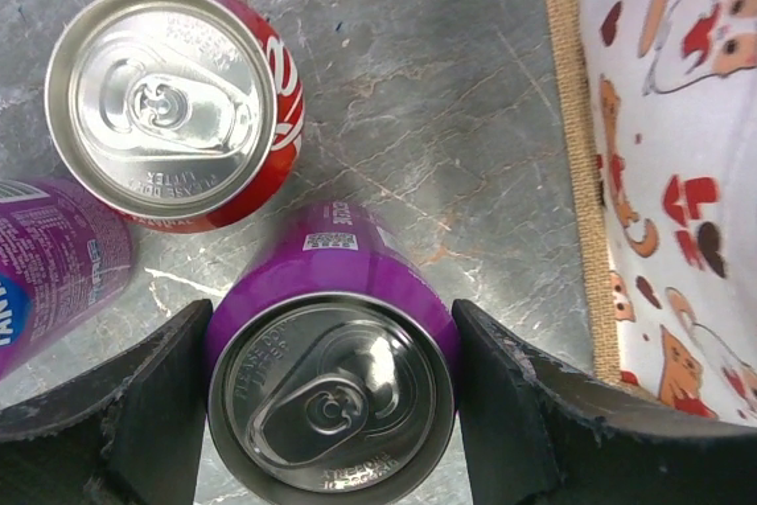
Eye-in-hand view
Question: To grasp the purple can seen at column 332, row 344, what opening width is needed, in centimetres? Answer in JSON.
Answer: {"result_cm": 6.1}

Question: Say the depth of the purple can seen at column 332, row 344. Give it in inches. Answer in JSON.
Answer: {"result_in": 4.3}

